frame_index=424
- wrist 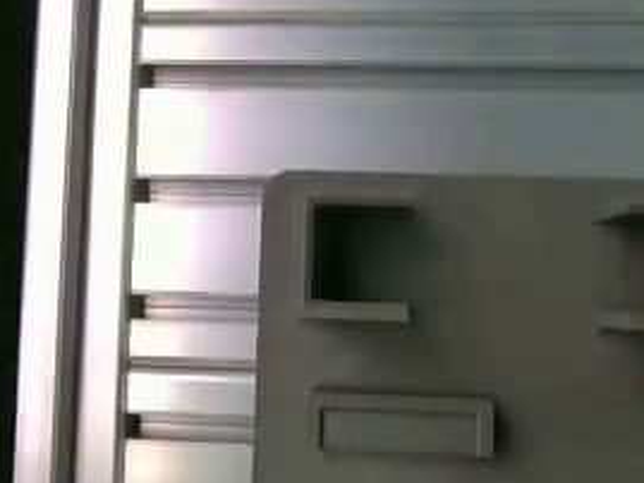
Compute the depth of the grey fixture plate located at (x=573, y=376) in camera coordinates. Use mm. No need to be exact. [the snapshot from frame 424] Approximately 304 millimeters.
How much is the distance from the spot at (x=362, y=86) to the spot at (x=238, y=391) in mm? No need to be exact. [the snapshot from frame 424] Approximately 110 millimeters.
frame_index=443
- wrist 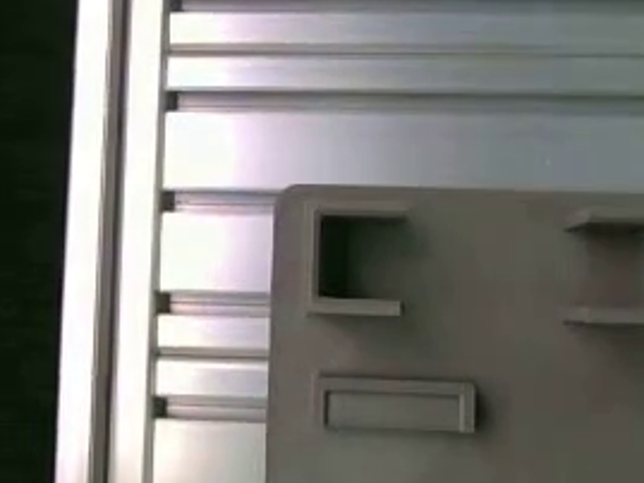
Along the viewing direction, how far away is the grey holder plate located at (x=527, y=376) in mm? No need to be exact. Approximately 351 millimeters.
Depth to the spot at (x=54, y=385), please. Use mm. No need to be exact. Approximately 1174 millimeters.
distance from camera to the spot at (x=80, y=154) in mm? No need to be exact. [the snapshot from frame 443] Approximately 368 millimeters.
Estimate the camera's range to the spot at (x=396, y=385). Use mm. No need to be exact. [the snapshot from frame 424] Approximately 307 millimeters.
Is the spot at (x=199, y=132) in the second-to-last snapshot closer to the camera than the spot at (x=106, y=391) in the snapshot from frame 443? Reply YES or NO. YES.
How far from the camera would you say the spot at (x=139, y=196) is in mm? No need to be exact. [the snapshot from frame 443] Approximately 367 millimeters.
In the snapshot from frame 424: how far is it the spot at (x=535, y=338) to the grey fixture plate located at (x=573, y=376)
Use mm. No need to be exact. Approximately 17 millimeters.
